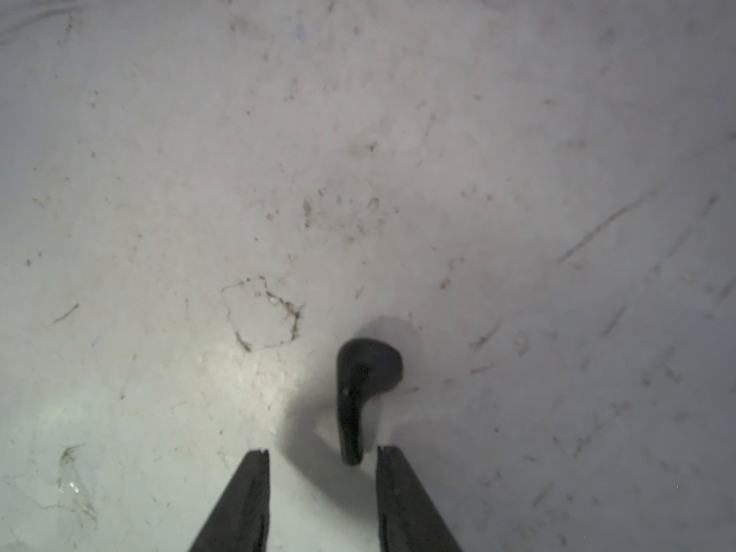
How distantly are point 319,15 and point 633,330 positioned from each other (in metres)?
0.102

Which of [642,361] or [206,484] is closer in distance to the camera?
[642,361]

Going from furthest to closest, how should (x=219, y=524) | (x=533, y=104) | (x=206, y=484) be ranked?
(x=206, y=484) > (x=533, y=104) > (x=219, y=524)

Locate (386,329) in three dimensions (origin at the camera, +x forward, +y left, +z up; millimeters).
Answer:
(98, -4, -13)

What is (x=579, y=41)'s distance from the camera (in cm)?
8.5

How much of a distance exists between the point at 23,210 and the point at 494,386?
15.7cm

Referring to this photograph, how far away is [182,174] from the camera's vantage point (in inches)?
3.96

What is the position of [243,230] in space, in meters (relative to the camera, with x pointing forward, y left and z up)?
(0.100, 0.036, 0.012)

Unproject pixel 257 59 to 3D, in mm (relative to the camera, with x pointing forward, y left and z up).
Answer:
(94, 30, 55)

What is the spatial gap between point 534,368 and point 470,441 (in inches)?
0.92

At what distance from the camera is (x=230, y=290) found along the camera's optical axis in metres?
0.103

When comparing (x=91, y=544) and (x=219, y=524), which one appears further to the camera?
(x=91, y=544)

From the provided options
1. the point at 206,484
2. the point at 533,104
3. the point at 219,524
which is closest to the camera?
the point at 219,524

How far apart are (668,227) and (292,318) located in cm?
8.8

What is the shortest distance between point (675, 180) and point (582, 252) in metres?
0.022

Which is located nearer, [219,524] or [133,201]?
[219,524]

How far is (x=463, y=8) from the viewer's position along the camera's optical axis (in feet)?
0.285

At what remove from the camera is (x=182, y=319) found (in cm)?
10.6

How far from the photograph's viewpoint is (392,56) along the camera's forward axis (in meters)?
0.090

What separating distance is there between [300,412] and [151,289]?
0.058 m

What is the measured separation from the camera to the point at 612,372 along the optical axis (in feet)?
0.301

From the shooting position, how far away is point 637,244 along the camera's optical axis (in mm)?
88

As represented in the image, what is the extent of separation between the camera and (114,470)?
0.380 feet
